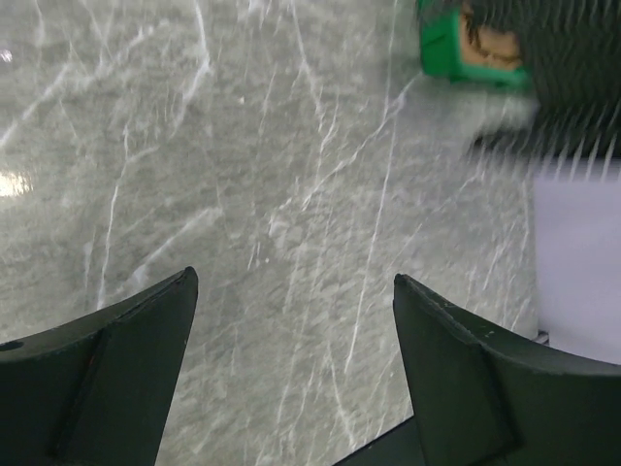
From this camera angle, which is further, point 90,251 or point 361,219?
point 361,219

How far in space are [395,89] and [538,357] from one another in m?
0.472

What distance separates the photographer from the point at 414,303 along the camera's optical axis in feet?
0.392

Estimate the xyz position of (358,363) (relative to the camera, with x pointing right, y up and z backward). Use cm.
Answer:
(6.0, -15.6, -46.2)

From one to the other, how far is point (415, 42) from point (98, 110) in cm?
41.0

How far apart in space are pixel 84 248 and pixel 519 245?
0.690 metres

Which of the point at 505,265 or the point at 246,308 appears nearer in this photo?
the point at 246,308

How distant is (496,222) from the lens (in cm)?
64.3

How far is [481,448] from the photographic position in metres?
0.076

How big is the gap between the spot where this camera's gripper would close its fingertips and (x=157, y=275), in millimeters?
213

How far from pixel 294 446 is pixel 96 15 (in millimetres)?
443

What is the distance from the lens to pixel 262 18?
37.4 cm

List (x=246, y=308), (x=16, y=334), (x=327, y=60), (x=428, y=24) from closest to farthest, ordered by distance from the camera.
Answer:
(x=16, y=334) < (x=246, y=308) < (x=327, y=60) < (x=428, y=24)

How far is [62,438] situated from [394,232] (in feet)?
1.485

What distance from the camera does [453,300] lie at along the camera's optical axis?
22.64 inches

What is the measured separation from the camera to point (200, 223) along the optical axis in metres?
0.343

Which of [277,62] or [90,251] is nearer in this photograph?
[90,251]

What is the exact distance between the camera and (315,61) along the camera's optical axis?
0.413 meters

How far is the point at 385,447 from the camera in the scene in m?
0.491

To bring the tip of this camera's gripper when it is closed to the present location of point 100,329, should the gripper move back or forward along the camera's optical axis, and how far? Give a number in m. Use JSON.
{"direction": "back", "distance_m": 0.064}

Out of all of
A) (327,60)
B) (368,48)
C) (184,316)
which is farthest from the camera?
(368,48)

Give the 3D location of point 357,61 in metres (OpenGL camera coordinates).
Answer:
(0.057, 0.206, -0.449)

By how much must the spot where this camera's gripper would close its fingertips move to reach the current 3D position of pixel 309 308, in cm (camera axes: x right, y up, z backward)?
(0.6, -6.2, -26.7)

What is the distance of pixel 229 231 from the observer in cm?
36.0

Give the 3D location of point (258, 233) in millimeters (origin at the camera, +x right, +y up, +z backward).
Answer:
(-50, 2, -378)

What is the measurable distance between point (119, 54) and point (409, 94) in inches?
13.91

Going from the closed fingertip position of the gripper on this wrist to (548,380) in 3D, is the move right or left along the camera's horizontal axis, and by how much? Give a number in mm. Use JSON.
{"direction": "right", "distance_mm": 39}
